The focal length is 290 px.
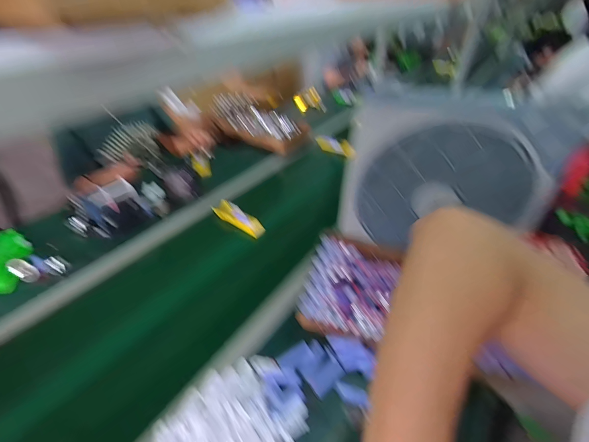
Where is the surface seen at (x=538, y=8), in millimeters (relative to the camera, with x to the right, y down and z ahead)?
(1535, -1334, 1803)

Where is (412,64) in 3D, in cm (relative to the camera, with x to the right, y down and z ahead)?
(86.8, -115.0, 211.6)

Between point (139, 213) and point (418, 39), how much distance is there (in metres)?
2.492

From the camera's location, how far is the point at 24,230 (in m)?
0.872

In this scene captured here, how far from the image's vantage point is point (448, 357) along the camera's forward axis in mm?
211

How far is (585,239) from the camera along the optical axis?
1315 millimetres

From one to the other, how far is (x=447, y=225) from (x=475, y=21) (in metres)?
1.764

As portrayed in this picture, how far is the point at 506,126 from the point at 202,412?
68.5 centimetres

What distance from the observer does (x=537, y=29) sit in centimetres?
200.2

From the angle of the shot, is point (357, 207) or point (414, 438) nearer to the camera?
point (414, 438)

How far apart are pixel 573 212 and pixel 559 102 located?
47.43 inches

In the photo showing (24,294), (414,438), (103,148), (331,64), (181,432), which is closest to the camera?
(414,438)

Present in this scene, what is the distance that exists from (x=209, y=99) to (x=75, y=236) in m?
1.202

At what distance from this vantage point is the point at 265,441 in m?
0.444

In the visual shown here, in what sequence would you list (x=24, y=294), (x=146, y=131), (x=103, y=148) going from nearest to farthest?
(x=24, y=294)
(x=103, y=148)
(x=146, y=131)

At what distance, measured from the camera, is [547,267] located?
23.0 cm

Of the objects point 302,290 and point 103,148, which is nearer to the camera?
point 302,290

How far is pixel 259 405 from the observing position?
476 millimetres

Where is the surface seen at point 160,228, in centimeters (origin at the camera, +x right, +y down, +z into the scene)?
(-43.0, 2.5, 92.7)

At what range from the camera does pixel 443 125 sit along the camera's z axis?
1.649 ft

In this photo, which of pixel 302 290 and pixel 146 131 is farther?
pixel 146 131

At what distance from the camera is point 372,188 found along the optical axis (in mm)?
603

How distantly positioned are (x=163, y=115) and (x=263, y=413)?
3.976 ft
